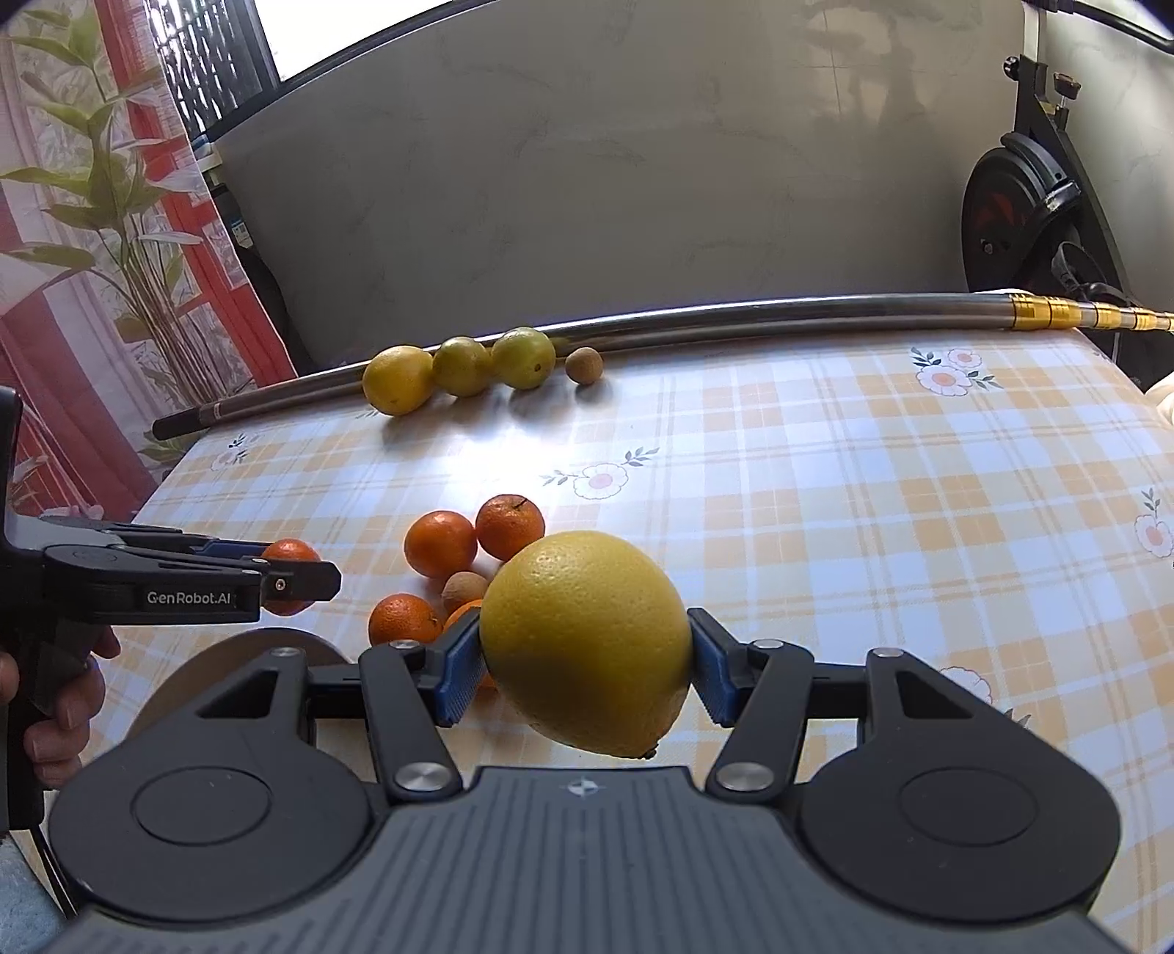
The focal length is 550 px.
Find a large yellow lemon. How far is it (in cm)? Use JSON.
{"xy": [585, 627], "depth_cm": 10.6}
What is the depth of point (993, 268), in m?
0.870
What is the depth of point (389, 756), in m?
0.061
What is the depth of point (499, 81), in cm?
104.7
